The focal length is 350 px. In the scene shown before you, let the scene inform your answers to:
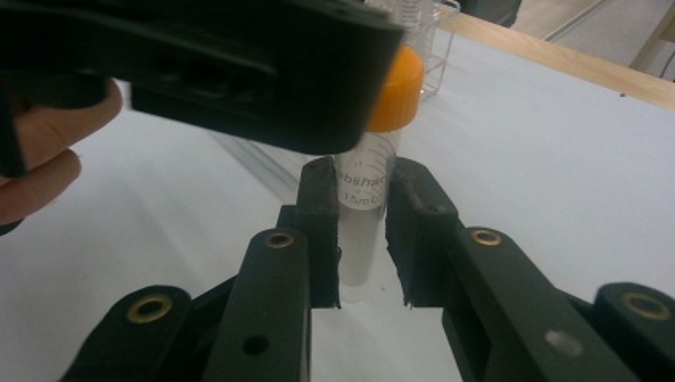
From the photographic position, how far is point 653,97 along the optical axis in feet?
1.079

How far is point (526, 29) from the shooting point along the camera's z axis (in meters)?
1.877

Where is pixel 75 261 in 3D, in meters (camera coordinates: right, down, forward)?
(-0.148, 0.040, 0.195)

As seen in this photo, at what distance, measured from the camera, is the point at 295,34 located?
0.046 m

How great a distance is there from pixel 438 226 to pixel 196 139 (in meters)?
0.232

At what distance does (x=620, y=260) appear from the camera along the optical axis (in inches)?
7.56

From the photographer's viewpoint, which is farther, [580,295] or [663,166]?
[663,166]

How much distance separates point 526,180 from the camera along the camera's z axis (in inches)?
9.13

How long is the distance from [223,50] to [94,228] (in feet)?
0.705

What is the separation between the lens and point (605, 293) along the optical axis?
59 millimetres

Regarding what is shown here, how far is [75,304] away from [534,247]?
0.252 meters

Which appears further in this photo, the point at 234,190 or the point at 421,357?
the point at 234,190

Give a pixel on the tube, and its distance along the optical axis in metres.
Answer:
[368,191], 0.085 metres

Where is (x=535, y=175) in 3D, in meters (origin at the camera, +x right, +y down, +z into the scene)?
(0.136, -0.011, 0.235)

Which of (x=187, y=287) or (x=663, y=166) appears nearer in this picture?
(x=187, y=287)

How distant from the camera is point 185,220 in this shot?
0.699 ft

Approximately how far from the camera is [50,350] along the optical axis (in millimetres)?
164

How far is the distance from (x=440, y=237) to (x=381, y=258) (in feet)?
0.397
